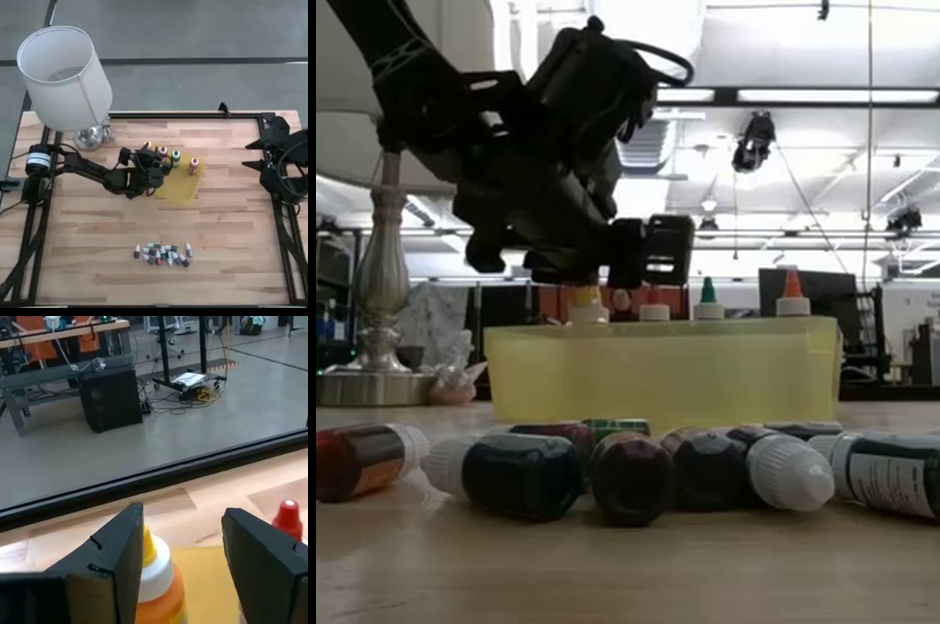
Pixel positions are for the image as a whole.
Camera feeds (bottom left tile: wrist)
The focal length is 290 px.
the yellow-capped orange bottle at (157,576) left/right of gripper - left
